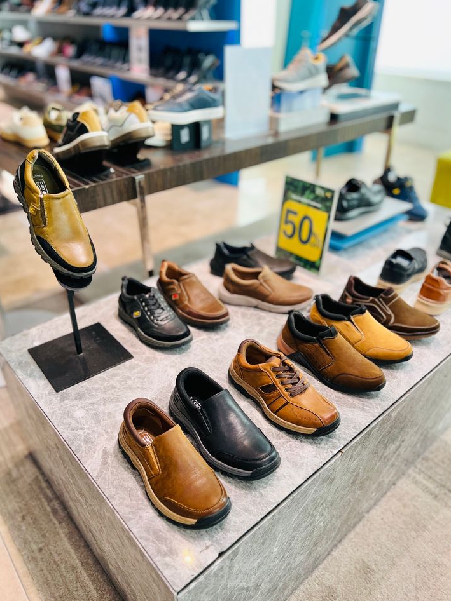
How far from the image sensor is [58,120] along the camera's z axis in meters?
1.82

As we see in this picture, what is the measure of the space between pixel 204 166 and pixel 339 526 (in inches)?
51.2

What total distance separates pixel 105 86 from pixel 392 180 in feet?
9.17

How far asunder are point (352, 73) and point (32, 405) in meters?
2.25

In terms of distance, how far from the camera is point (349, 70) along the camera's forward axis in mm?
2384

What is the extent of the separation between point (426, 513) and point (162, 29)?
3.88 meters

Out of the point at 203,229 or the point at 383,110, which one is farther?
the point at 203,229

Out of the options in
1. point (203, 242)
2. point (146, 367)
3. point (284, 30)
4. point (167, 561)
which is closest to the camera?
point (167, 561)

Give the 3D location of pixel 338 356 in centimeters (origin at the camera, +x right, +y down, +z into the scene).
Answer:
(28, 14, 113)

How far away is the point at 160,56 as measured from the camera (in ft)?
12.2

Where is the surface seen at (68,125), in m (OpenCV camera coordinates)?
(-0.52, -0.58, 1.49)

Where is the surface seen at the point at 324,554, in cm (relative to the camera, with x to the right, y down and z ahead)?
(26, 66, 117)

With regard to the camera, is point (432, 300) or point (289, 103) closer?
point (432, 300)

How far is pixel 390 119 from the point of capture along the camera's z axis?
2.51m

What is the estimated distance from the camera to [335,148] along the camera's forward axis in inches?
183

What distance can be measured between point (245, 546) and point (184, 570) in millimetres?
122

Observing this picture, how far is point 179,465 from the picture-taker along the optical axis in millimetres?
857

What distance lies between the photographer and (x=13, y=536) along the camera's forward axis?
1227mm

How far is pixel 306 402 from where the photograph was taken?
1029 mm

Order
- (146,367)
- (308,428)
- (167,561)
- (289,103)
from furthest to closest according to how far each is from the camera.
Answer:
(289,103), (146,367), (308,428), (167,561)

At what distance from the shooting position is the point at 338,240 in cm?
190

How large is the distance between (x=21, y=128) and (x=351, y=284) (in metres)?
1.40

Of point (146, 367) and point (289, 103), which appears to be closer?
point (146, 367)
